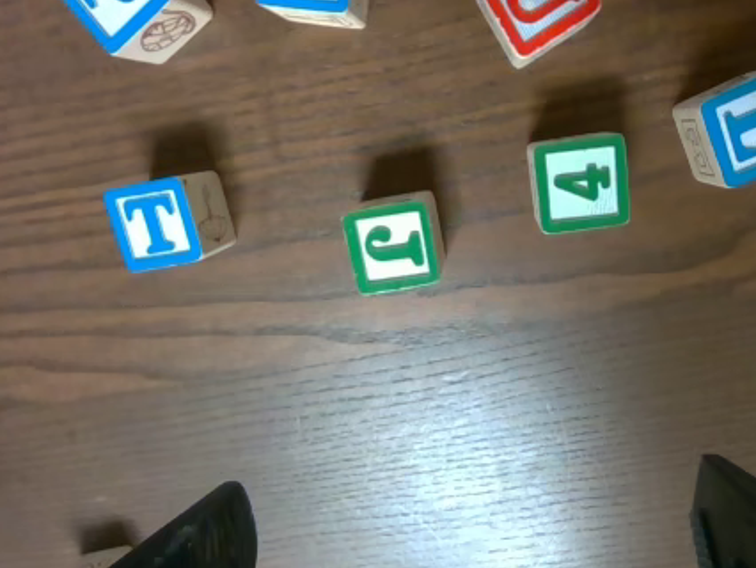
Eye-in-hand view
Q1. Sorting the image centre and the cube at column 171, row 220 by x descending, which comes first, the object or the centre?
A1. the centre

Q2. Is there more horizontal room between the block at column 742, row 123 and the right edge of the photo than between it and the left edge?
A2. no

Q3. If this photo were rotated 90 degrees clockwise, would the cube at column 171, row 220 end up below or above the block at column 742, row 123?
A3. above

